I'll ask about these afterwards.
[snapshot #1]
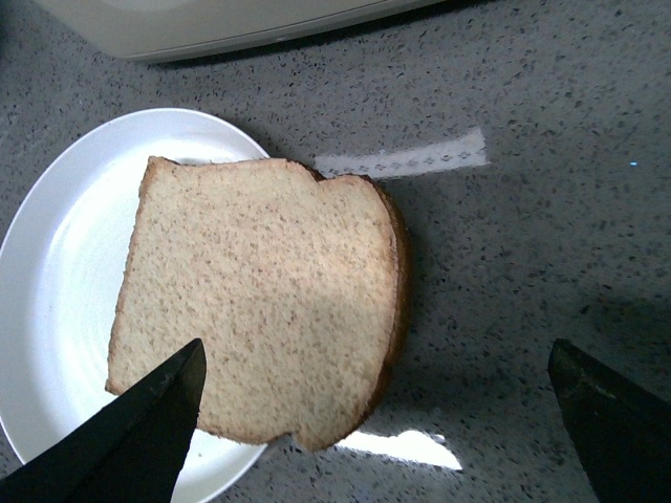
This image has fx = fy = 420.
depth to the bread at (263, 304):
5.9 inches
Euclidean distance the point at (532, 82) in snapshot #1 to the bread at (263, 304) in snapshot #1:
5.3 inches
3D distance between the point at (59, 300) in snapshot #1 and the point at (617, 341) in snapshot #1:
10.1 inches
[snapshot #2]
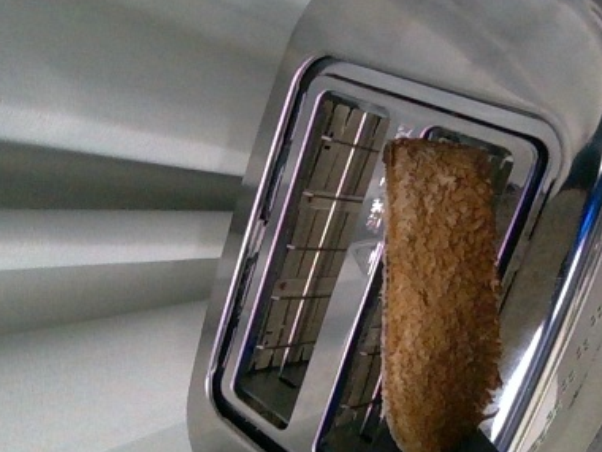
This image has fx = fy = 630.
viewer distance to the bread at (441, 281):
3.3 inches
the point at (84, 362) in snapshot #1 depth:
8.3 inches
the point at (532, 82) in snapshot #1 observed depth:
6.4 inches
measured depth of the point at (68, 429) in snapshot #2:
14.0 inches
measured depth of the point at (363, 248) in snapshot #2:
9.4 inches
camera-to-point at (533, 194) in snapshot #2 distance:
7.7 inches
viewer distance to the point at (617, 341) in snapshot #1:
5.5 inches
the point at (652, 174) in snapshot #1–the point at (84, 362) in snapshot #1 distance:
10.3 inches
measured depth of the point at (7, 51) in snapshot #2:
10.6 inches
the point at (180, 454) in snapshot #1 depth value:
3.5 inches
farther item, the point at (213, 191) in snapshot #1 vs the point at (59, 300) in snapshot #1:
the point at (59, 300) in snapshot #1
